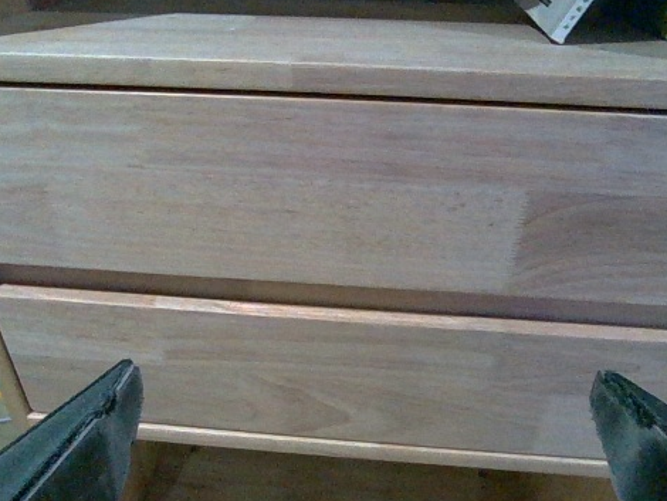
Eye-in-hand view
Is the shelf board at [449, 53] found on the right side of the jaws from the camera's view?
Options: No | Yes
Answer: Yes
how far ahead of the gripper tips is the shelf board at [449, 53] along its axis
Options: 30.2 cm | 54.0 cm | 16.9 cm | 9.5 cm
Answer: 30.2 cm
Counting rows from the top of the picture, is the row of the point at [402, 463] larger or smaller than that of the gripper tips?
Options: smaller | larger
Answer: larger
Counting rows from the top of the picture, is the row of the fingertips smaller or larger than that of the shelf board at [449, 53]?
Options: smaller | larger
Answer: larger
